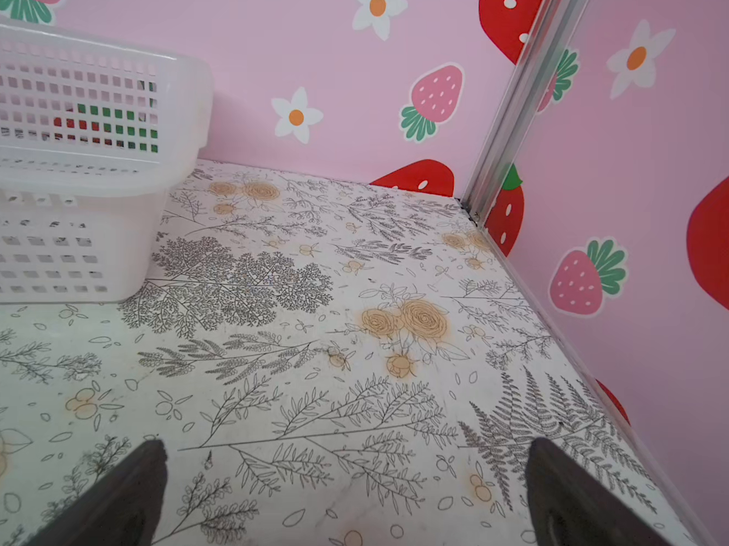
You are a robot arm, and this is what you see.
Distance from the fingertips to the white basket located at (13,140): 17 inches.
